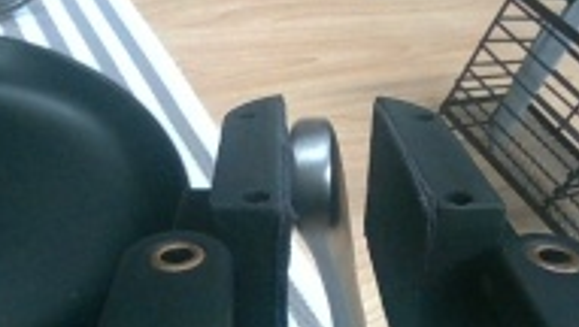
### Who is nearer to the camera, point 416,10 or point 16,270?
Between point 416,10 and point 16,270, the lens is nearest to point 16,270.

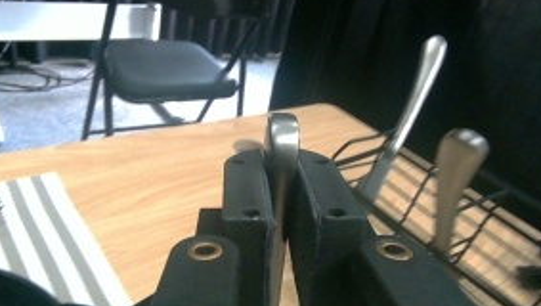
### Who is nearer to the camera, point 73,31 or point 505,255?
Between point 73,31 and point 505,255, the lens is nearest to point 505,255.

